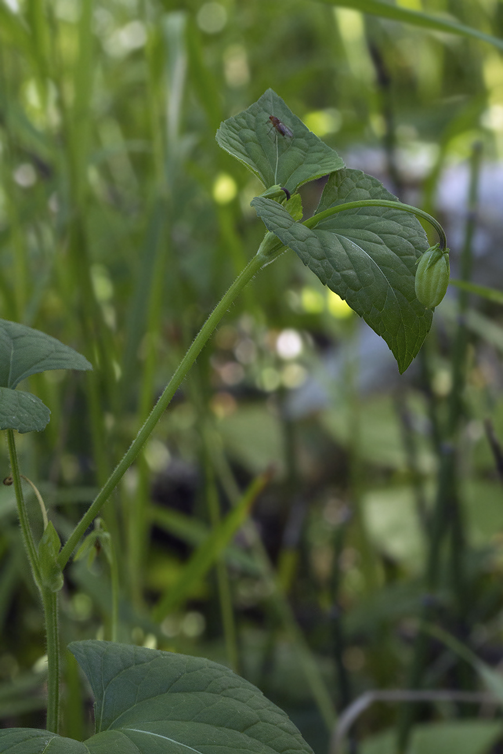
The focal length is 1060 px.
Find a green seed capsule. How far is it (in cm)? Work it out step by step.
Position in the image: (432, 276)
Edges: (427, 308), (437, 243)
Size in pixels = √((437 - 427)² + (308 - 243)²) = 66 px
Real size ≈ 1.1 cm
Distance from the camera = focal length × real size / size in pixels = 1060 × 1.1 / 66 = 17.7 cm
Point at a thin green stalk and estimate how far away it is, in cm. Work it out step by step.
Position in the image: (171, 389)
Edges: (60, 565), (271, 235)
Size in pixels = √((271 - 60)² + (565 - 235)²) = 392 px
Real size ≈ 6.6 cm
Distance from the camera = focal length × real size / size in pixels = 1060 × 6.6 / 392 = 17.8 cm
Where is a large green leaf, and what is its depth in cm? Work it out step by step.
Position in the image: (364, 258)
Edges: (319, 202), (424, 338)
Size in pixels = √((424 - 319)² + (338 - 202)²) = 172 px
Real size ≈ 2.9 cm
Distance from the camera = focal length × real size / size in pixels = 1060 × 2.9 / 172 = 17.9 cm
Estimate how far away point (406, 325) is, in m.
0.18
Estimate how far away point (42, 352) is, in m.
0.19
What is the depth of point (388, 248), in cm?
18.5
